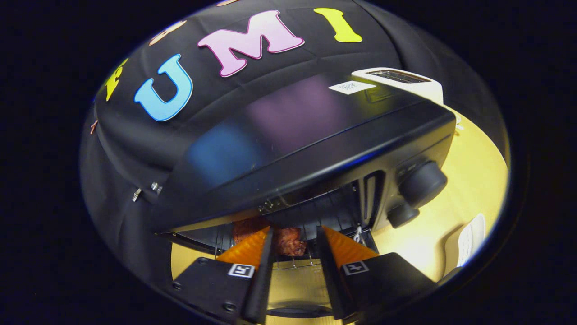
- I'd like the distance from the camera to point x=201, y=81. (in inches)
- about 15.7 inches
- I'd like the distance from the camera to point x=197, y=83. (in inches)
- about 15.7 inches
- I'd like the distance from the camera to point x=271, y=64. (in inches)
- about 16.4 inches
